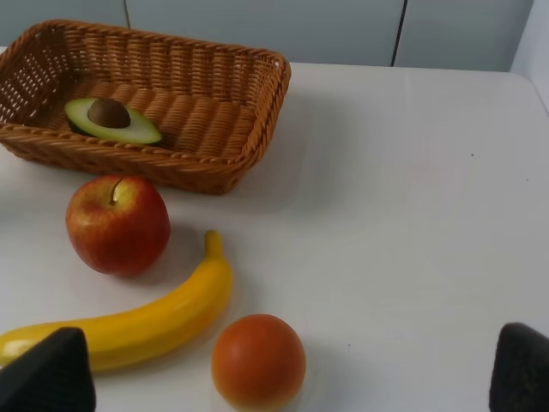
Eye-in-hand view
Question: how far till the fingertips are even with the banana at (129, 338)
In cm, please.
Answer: About 20.3cm

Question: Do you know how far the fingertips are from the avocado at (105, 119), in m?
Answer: About 0.414m

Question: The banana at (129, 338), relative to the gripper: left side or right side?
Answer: Left

